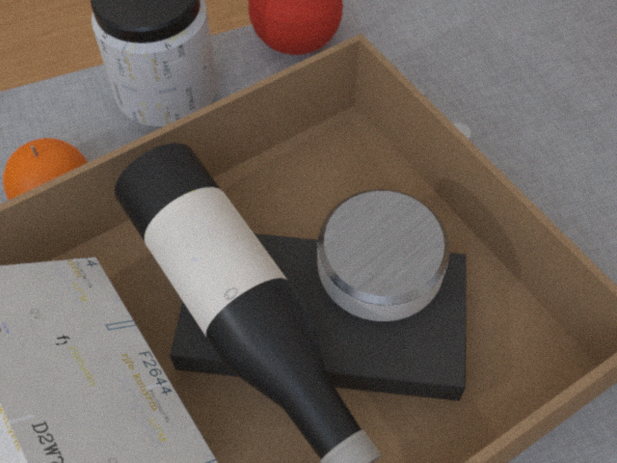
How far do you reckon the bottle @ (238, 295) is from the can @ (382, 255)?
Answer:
10.0 cm.
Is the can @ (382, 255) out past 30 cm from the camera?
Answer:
Yes.
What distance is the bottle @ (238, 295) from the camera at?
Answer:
43.4 cm.
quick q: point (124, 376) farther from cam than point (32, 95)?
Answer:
No.
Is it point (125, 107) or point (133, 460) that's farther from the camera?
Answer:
Point (125, 107).
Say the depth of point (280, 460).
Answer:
46.9 cm.
